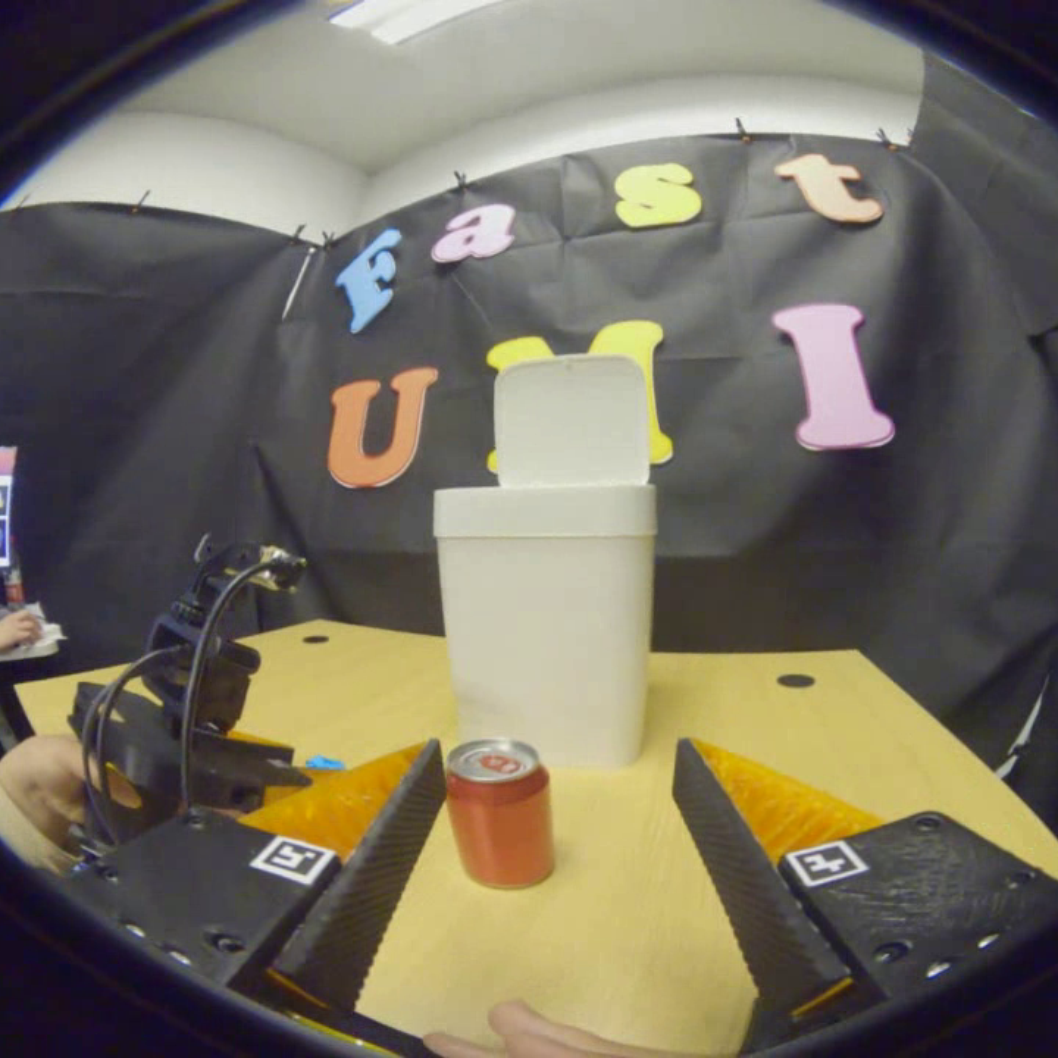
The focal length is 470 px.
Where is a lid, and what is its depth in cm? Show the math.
Pixel: (567, 398)
Edges: (494, 422), (647, 418)
Size in pixels = √((647 - 494)² + (422 - 418)²) = 153 px
Actual size ≈ 19.1 cm
Distance = focal length · actual size / size in pixels = 470 · 19.1 / 153 = 58.7 cm
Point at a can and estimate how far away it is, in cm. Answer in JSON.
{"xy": [495, 773], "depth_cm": 22.7}
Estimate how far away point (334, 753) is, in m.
0.397
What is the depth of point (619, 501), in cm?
37.4
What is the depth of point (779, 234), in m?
0.654
